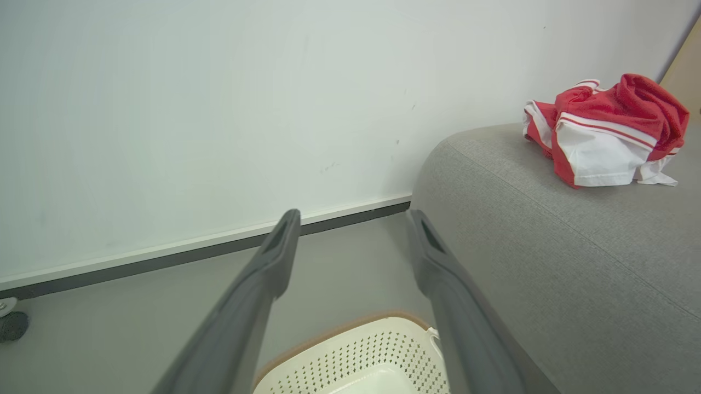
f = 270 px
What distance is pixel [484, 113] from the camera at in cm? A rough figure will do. About 76 cm.
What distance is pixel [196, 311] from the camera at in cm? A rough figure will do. About 55 cm.
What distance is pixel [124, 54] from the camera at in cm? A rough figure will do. About 39 cm.
